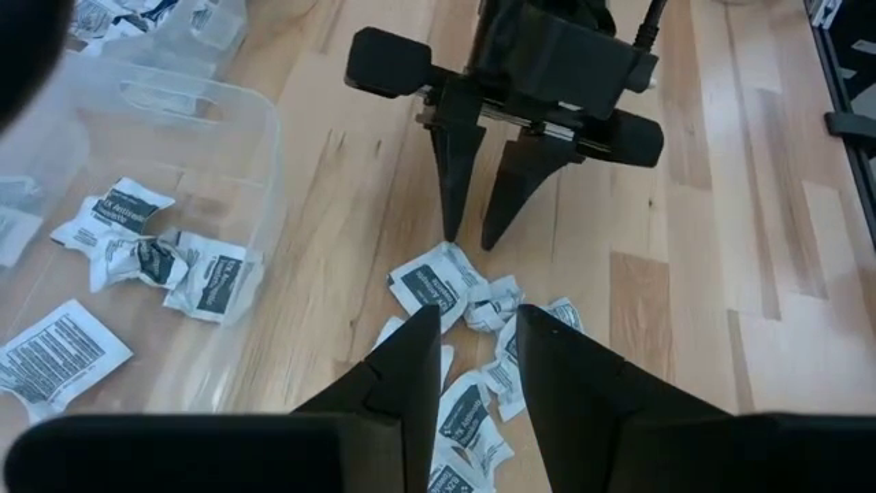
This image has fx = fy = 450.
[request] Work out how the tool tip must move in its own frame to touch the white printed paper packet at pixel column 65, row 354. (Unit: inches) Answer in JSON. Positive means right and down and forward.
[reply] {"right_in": -8.2, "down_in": 3.0, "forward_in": 4.0}
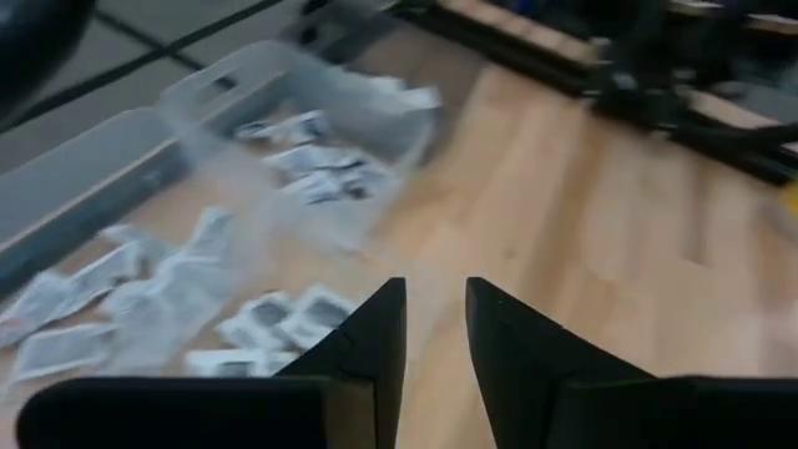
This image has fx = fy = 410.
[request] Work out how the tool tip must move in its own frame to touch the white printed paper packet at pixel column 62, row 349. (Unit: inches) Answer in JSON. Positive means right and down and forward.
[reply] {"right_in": -9.1, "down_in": 4.3, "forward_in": 4.8}
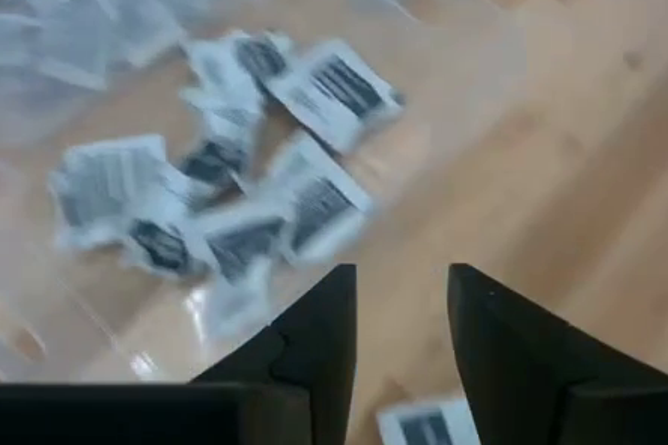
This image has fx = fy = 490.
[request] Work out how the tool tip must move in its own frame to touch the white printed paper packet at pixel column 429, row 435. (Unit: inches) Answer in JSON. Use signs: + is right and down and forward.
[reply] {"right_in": 0.7, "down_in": 4.1, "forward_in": 2.4}
